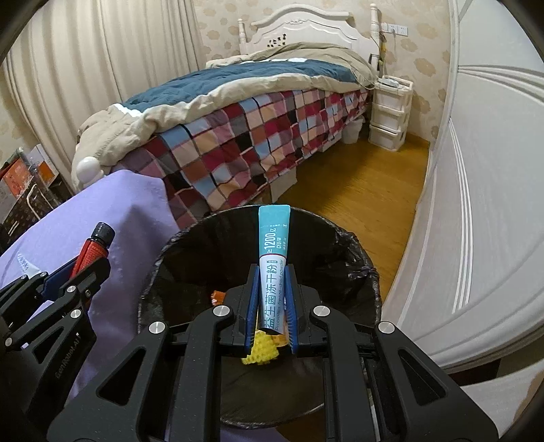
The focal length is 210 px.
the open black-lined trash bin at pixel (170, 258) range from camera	250 millimeters
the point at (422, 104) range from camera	1219 millimeters
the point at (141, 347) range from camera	50 millimeters
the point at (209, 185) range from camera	594 millimeters
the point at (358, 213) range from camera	1005 millimeters
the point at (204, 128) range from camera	513 millimeters
